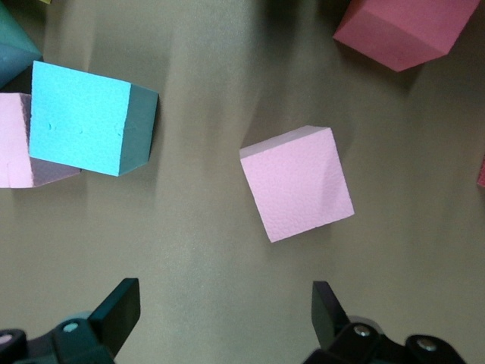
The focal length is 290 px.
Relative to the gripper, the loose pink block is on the right.
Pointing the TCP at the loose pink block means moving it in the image up.
